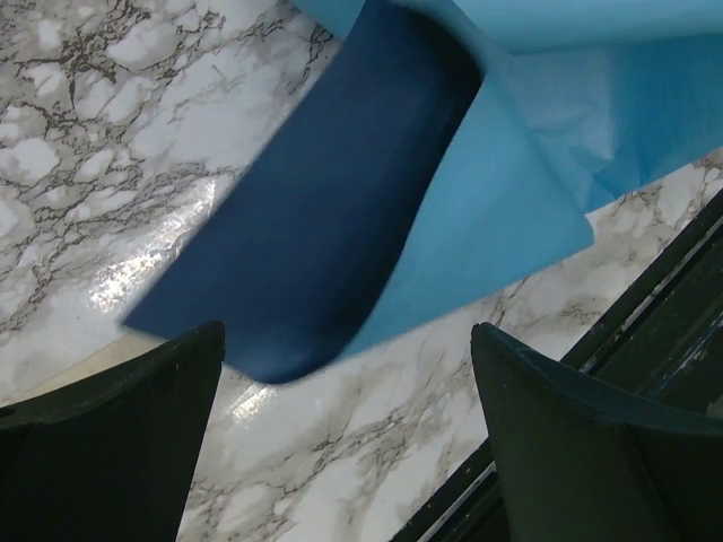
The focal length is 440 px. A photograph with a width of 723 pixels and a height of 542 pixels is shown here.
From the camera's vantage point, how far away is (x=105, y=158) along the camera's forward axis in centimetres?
25.9

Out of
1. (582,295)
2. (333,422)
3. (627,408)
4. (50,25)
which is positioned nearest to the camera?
(627,408)

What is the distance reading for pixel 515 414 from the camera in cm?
10.8

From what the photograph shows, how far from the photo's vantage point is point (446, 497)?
1.177 feet

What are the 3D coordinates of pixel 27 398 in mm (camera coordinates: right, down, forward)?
(-205, 74, 266)

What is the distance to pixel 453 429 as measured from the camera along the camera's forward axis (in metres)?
0.35

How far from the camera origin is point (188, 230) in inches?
10.89

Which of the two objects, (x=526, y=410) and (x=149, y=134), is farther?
(x=149, y=134)

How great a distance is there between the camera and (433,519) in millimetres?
359

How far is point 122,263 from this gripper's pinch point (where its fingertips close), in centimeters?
18.8

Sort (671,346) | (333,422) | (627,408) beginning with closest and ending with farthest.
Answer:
1. (627,408)
2. (333,422)
3. (671,346)

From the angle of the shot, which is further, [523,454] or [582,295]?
[582,295]

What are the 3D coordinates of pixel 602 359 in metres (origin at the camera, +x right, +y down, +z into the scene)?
(0.208, 0.073, 0.383)

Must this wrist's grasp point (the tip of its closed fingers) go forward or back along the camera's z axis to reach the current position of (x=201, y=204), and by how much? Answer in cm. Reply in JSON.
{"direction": "forward", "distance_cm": 12.7}

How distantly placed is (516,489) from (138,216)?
253 millimetres

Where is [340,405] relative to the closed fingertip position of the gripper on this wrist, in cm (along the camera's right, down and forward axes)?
(-1.1, 7.5, 17.1)

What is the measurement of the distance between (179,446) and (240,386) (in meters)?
0.19

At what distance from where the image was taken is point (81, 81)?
25.0 centimetres

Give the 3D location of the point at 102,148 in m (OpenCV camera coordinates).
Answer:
(-0.154, -0.075, 0.258)

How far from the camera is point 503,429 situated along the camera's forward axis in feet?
0.39

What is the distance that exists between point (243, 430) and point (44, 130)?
8.69 inches

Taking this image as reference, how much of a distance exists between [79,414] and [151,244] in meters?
0.22

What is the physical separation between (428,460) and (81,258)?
11.12 inches

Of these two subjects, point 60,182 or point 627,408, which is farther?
point 60,182

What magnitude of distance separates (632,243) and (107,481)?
0.40m

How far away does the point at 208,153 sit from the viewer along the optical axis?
10.75 inches

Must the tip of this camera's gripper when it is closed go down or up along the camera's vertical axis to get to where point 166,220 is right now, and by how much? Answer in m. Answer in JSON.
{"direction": "up", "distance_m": 0.053}
